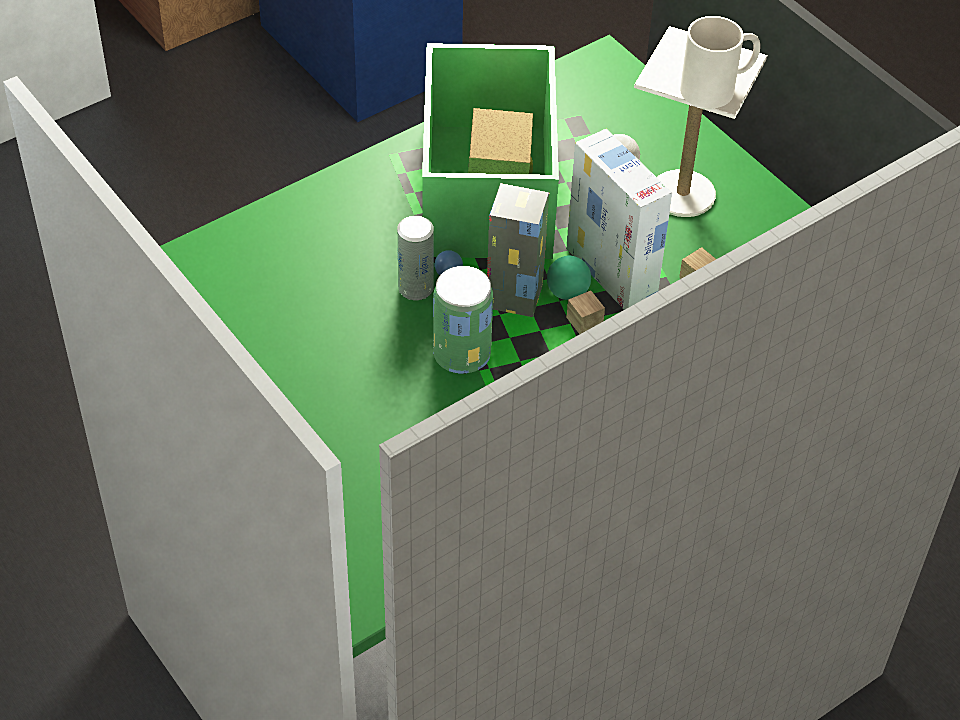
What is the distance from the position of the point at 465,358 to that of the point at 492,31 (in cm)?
210.0

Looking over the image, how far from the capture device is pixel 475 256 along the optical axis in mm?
2772

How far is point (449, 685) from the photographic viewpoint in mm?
2233

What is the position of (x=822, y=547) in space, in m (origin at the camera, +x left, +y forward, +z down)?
(-0.516, 2.722, 0.282)

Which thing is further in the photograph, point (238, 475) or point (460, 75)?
point (460, 75)

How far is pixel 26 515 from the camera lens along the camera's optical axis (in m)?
3.543

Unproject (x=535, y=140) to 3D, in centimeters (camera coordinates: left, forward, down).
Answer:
(-9.0, 294.3, -35.7)

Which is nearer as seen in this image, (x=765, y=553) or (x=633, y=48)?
(x=765, y=553)

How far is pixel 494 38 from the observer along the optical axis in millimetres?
4506

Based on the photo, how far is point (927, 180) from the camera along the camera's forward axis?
2.133 meters

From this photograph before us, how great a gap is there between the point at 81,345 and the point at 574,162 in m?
0.787

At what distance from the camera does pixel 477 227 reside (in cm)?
272.3

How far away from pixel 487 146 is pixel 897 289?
73.9cm

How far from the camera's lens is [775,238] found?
201.0 centimetres

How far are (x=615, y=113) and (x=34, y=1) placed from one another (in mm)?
1630

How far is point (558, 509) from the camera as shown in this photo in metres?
2.102
